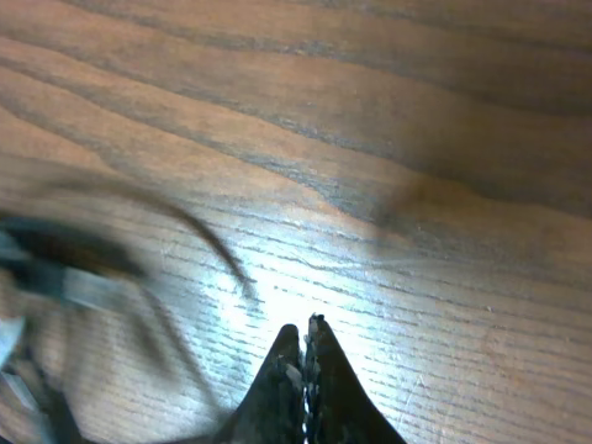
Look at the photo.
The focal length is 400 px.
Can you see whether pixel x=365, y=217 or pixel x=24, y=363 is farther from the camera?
pixel x=24, y=363

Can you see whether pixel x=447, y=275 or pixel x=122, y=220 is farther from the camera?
pixel x=122, y=220

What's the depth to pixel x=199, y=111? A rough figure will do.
14cm

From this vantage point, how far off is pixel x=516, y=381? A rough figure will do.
12cm

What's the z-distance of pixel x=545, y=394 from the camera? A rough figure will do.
12cm

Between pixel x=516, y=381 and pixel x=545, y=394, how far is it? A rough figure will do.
1cm

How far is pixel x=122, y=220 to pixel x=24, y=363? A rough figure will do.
9cm

